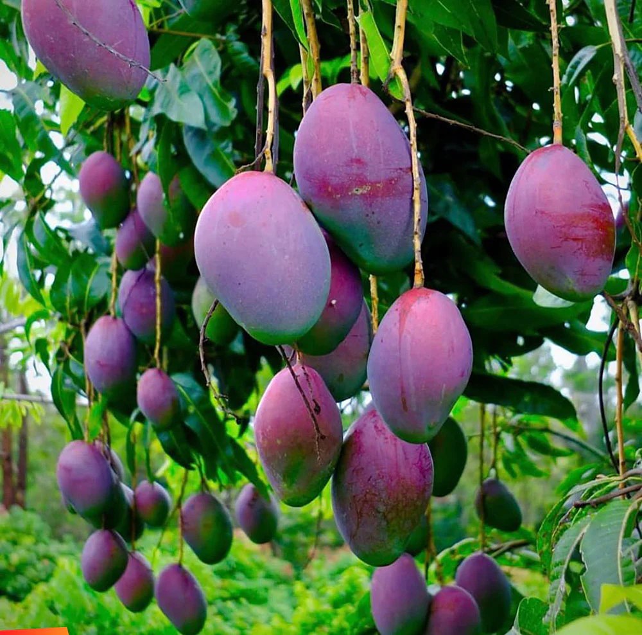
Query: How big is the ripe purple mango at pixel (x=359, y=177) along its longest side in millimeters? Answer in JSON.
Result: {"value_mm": 119}
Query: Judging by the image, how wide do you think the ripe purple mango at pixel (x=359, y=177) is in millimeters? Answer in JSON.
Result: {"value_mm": 71}
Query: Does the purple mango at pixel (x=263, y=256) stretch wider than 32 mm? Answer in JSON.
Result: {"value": true}
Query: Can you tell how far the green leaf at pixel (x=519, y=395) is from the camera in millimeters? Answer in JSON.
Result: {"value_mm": 1471}
